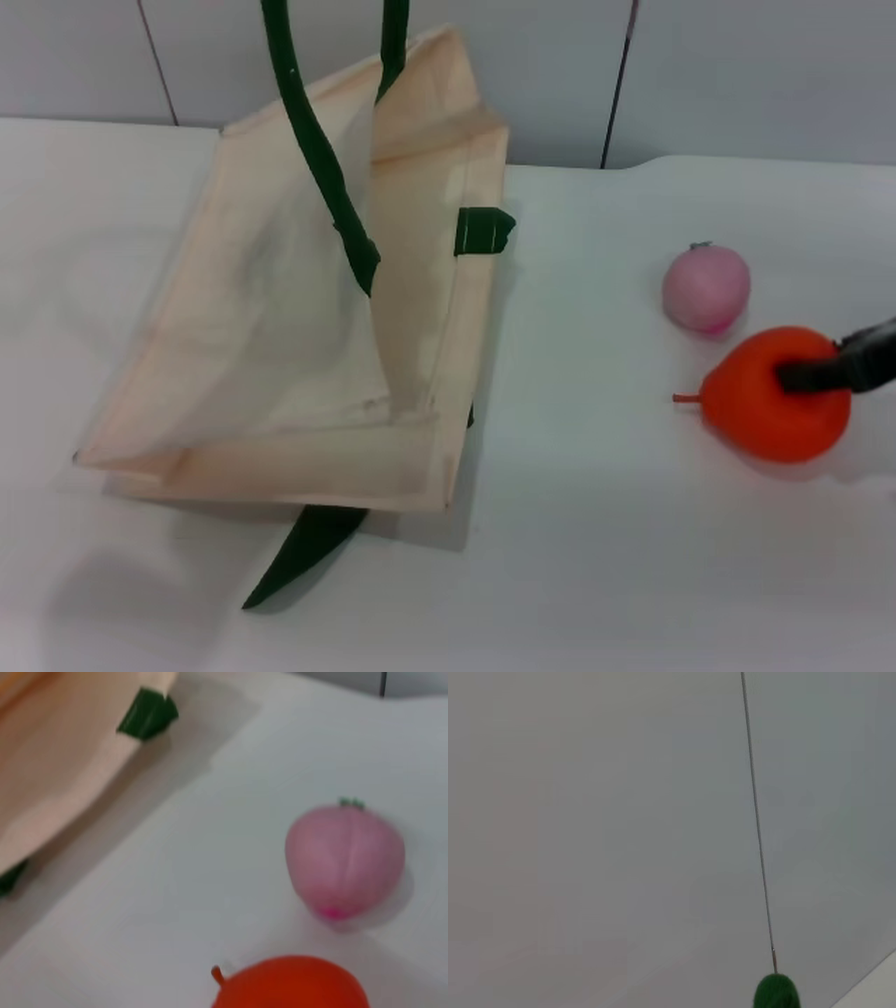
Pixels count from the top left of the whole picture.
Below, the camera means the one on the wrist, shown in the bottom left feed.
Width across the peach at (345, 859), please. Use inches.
2.5 in
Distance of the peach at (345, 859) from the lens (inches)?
8.8 in
